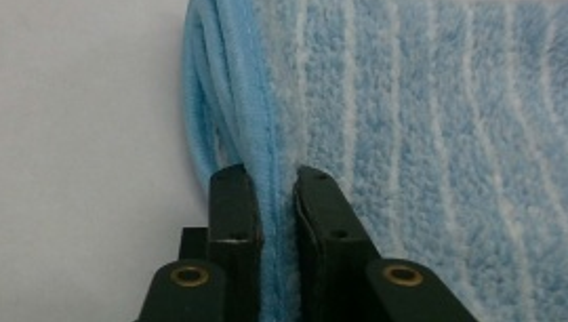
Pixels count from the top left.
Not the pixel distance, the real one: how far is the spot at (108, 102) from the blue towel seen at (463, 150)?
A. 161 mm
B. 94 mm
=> B
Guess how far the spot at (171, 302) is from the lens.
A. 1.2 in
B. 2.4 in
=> B
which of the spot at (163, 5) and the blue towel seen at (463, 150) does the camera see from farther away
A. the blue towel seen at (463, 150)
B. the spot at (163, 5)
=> B
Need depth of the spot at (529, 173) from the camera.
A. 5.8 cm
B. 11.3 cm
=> B
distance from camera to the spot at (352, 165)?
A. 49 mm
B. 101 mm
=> B
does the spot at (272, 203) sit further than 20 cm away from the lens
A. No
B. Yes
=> A
